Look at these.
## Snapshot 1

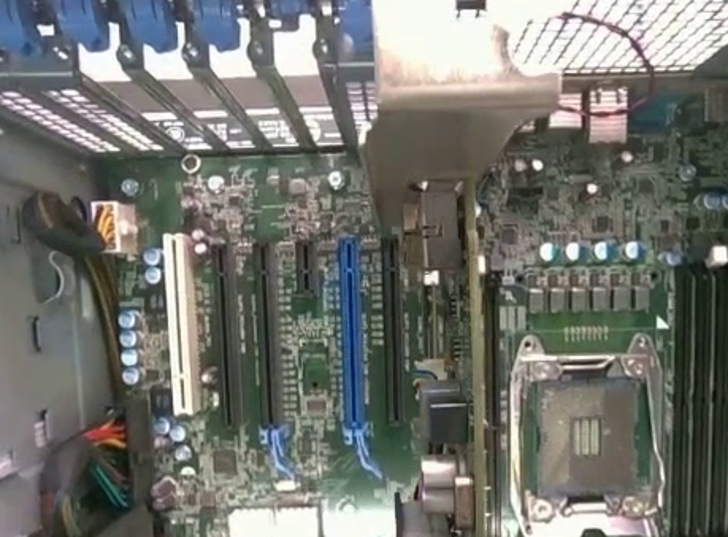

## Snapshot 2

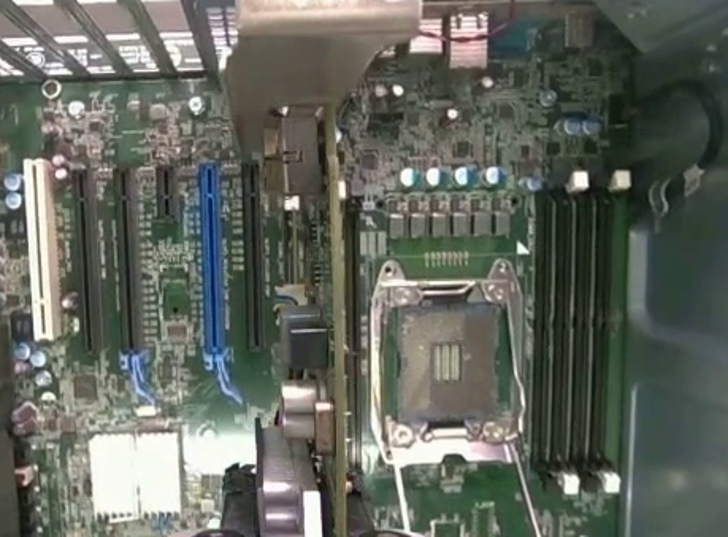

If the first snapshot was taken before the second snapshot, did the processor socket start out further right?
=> Yes.
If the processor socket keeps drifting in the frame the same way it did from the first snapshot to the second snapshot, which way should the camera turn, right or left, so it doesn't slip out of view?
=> Left.
